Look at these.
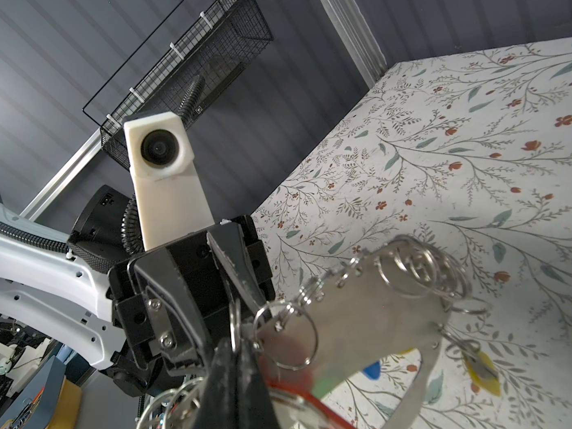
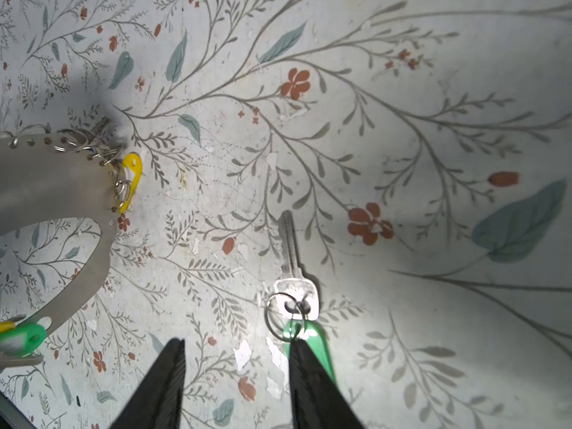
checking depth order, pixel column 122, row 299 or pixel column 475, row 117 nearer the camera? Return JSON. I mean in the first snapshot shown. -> {"value": "pixel column 122, row 299"}
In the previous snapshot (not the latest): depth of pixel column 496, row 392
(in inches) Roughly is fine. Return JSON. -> {"value_in": 10}
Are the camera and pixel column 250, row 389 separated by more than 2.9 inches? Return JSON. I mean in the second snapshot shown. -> {"value": true}
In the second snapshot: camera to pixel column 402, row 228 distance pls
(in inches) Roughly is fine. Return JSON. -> {"value_in": 5}
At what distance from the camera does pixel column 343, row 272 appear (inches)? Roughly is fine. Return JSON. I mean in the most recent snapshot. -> {"value_in": 6}
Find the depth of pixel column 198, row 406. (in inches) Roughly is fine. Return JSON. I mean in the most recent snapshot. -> {"value_in": 7}
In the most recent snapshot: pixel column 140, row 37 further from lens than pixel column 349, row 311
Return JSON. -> {"value": true}
